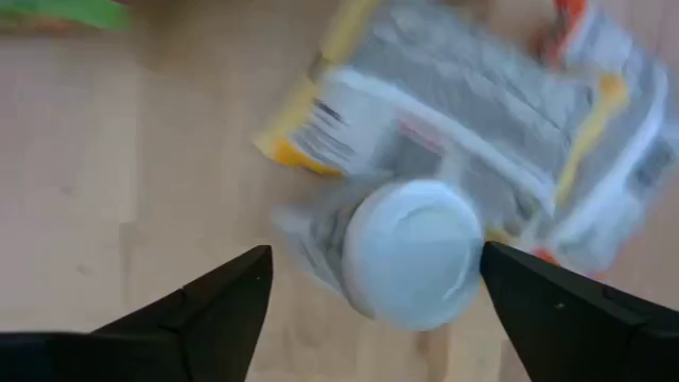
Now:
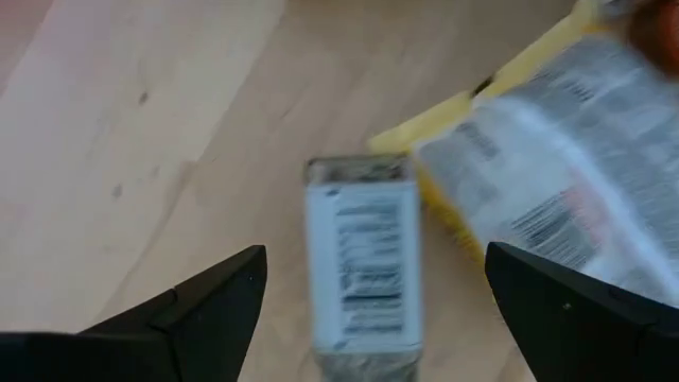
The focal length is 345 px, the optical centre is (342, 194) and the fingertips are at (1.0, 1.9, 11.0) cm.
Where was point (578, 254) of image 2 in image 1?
[429, 163]
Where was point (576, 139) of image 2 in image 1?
[390, 81]
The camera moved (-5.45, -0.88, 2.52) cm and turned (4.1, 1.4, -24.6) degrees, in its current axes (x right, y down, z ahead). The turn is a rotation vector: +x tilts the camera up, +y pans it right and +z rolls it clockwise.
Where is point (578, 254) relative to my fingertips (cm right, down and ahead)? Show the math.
Same point in image 1: (429, 163)
Lens distortion: small
With the camera's turn undone = (429, 163) rotated by (-4.1, -1.4, 24.6) degrees = (420, 224)
Disparity in x = 420 − 578 = -158 px
Pixels from centre = 420 − 342 = 78 px
Depth = (focal length × move right − pixels from centre × move ahead) ÷ disparity = (345 × (-5.45) − 78 × 2.52) ÷ (-158) = (-1880.25 − 196.56) ÷ (-158) = -2076.81 ÷ (-158) = 13.1 cm
Right of the camera ≈ 9.1 cm
Down from the camera ≈ 2.3 cm
From the fingertips = (right, down, depth) − fingertips = (9.1, 2.3, 13.1) − (1.0, 1.9, 11.0) = (8.1, 0.4, 2.1) cm
Would closing now pinch that exact spot? no
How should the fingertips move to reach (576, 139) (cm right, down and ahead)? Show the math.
Same point in image 1: (390, 81)
Lens distortion: small
With the camera's turn undone = (390, 81) rotated by (-4.1, -1.4, 24.6) degrees = (417, 135)
Disparity in x = 417 − 576 = -159 px
Pixels from centre = 417 − 342 = 75 px
Depth = (focal length × move right − pixels from centre × move ahead) ÷ disparity = (345 × (-5.45) − 75 × 2.52) ÷ (-159) = (-1880.25 − 189) ÷ (-159) = -2069.25 ÷ (-159) = 13.0 cm
Right of the camera ≈ 9.0 cm
Down from the camera ≈ -2.1 cm
From the fingertips = (right, down, depth) − fingertips = (9.0, -2.1, 13.0) − (1.0, 1.9, 11.0) = (8.0, -4.0, 2.0) cm
Would closing now pinch that exact spot? no
